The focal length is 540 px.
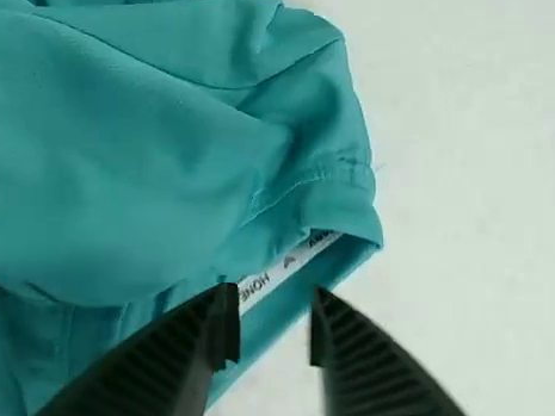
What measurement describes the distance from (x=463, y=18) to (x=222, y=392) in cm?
18.3

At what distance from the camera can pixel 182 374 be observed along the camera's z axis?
10.1 centimetres

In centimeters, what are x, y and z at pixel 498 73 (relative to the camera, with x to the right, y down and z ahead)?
(9.2, -5.6, 22.9)

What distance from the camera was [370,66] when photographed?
22.6cm

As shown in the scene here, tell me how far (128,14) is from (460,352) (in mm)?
183

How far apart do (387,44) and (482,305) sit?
0.11 metres

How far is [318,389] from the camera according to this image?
0.21 meters

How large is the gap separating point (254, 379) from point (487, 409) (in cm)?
9.5

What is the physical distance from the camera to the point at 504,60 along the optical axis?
0.23 m

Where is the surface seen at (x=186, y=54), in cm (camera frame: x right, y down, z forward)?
(-3.4, -5.7, 20.1)

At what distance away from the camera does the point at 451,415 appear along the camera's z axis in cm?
8.8

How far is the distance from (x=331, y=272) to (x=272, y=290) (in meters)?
0.02

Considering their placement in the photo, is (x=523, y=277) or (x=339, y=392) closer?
(x=339, y=392)

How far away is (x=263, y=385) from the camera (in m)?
0.21

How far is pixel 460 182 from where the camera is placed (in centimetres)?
22.4

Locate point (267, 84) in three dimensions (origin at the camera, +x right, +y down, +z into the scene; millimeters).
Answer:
(-4, -47, 204)

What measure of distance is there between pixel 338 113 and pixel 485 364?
117 mm

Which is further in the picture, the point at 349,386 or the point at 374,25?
the point at 374,25

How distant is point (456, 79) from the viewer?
0.23 meters

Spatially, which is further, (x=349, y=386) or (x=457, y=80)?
(x=457, y=80)

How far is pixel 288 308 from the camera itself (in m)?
0.20
